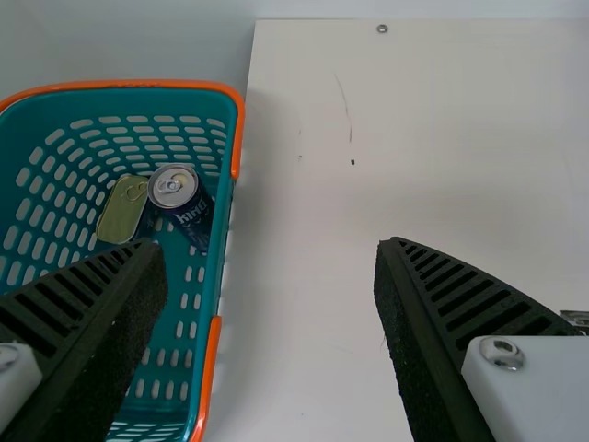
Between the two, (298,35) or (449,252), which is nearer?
(449,252)

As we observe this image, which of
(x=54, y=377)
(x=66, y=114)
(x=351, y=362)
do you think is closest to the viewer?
(x=54, y=377)

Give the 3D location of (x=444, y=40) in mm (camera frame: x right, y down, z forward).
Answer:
(193, -225, 457)

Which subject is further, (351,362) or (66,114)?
(66,114)

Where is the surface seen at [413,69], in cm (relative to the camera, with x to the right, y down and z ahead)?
(14.7, -18.0, 44.1)

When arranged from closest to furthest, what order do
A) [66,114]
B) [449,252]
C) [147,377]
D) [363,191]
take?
1. [449,252]
2. [363,191]
3. [66,114]
4. [147,377]

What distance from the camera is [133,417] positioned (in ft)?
1.376

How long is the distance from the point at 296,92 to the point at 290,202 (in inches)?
5.75

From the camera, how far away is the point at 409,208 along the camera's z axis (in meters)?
0.371

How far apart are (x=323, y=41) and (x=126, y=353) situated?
464 mm

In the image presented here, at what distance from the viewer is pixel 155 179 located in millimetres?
383

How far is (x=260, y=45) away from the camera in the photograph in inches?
18.39

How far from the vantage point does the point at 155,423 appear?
1.329ft

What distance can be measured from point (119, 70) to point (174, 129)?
0.224 metres

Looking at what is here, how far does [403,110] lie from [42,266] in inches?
18.05

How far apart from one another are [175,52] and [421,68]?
0.359 m

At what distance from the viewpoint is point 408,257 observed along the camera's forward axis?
0.105 meters

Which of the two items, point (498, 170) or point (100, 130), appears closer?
point (498, 170)

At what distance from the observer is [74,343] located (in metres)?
0.073

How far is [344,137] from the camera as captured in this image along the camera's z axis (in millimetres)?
408

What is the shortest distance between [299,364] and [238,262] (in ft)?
0.365

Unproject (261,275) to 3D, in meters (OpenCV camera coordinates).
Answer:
(-0.032, 0.059, 0.352)

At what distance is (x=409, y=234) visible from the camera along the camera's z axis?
0.361m
